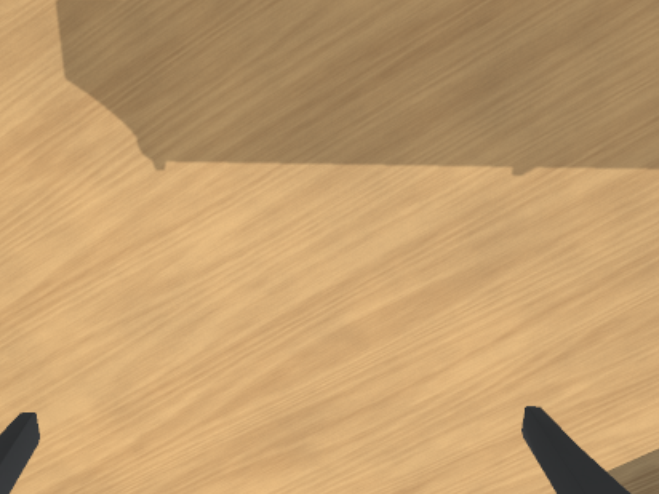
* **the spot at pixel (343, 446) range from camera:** 28.0 cm
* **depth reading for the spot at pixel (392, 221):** 24.8 cm
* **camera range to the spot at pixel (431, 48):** 22.9 cm
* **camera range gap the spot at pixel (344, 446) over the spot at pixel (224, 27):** 5.6 cm
